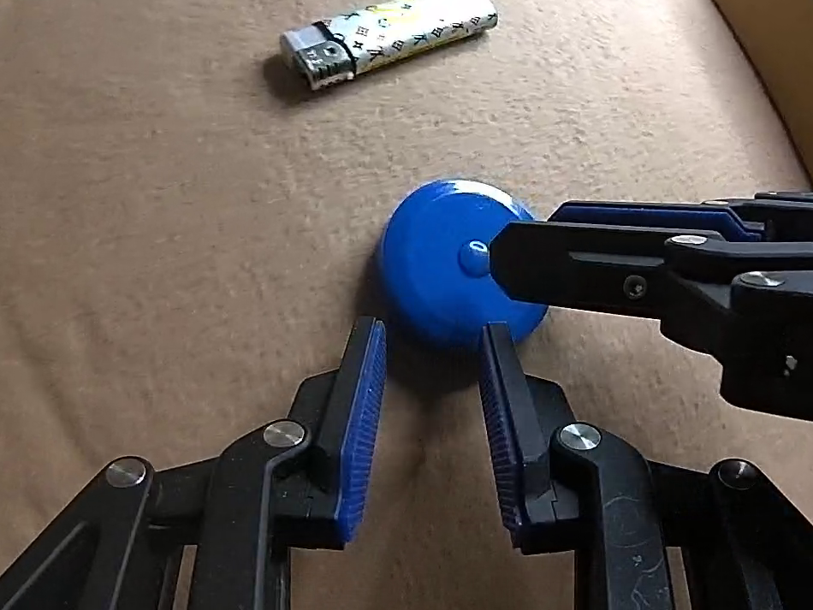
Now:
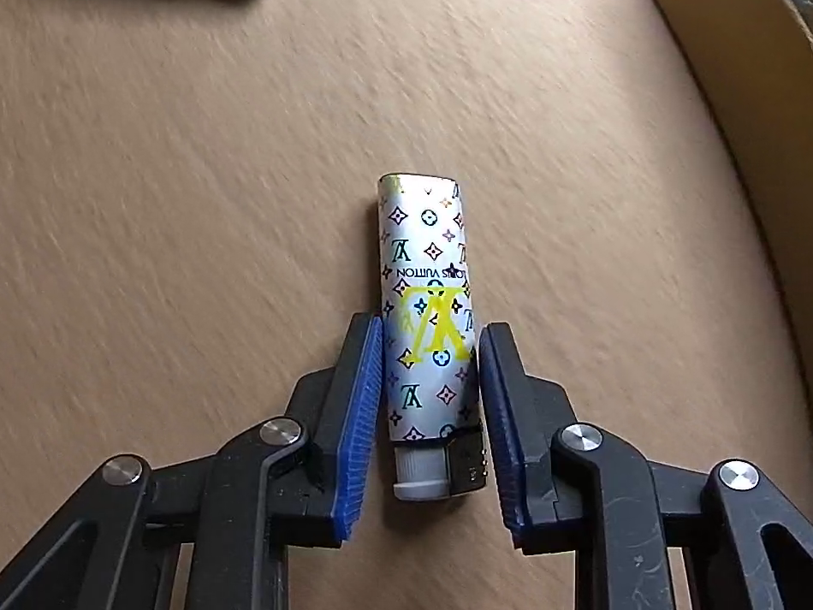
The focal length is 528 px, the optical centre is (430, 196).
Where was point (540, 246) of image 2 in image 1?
[672, 180]
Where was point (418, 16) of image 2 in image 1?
[565, 11]
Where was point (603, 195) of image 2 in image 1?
[706, 149]
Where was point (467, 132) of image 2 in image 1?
[614, 97]
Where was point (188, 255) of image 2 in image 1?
[442, 170]
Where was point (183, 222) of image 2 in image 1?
[434, 146]
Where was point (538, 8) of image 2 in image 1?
[641, 10]
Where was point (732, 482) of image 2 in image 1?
on the gripper
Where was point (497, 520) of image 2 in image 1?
[671, 378]
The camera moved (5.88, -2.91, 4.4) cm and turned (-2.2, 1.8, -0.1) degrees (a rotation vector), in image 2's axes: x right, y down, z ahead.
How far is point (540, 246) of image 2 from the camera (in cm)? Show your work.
Same point in image 1: (672, 180)
Lens distortion: too large to triangulate
Depth ≈ 15.7 cm
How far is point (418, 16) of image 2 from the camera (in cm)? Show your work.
Same point in image 1: (565, 11)
Lens distortion: too large to triangulate
Depth ≈ 18.0 cm
